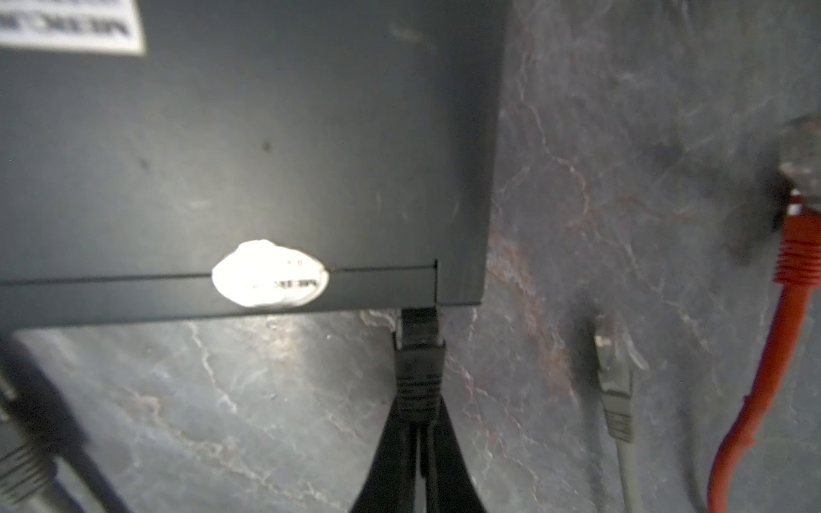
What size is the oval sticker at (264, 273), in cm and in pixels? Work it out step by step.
Physical span ~ 2.1 cm
Edges: (211, 273), (328, 273)
Apparent span = 328 - 211 = 117 px
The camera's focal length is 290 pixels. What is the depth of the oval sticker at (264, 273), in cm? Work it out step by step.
Distance = focal length * physical span / apparent span = 290 * 2.1 / 117 = 5.2 cm
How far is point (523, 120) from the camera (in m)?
0.076
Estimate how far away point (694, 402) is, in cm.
12.0
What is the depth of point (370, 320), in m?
0.088
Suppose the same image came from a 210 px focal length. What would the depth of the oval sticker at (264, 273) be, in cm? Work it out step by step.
Distance = focal length * physical span / apparent span = 210 * 2.1 / 117 = 3.8 cm
